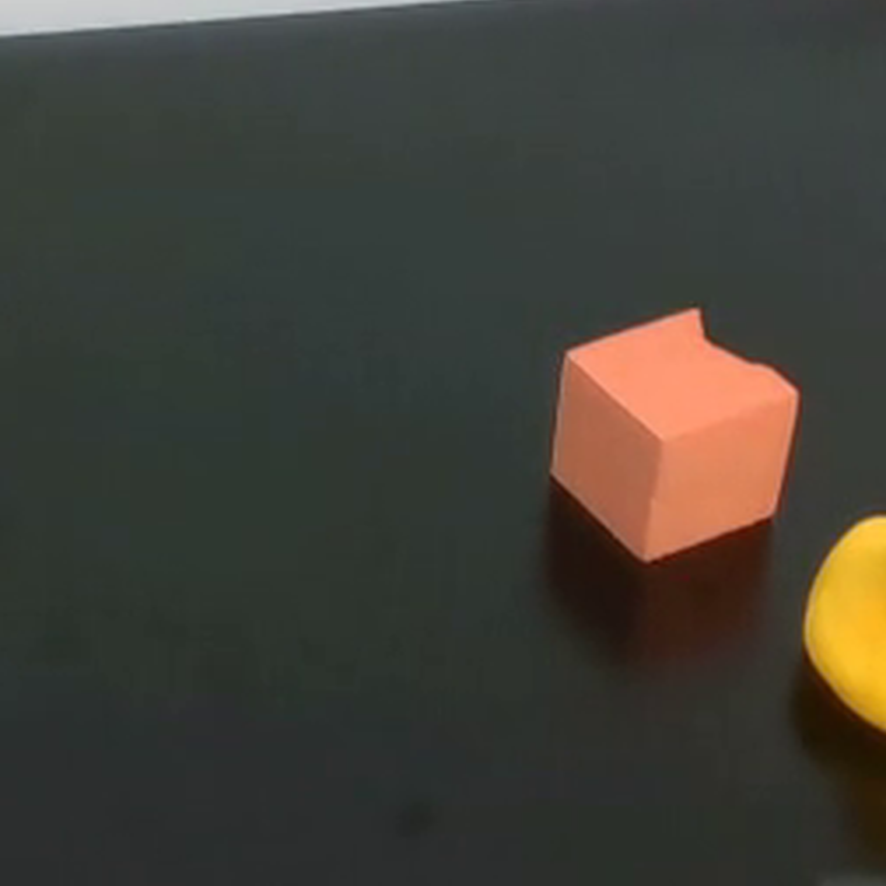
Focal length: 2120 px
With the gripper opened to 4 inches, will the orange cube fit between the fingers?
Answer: yes
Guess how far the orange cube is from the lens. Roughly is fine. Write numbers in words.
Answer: nineteen inches
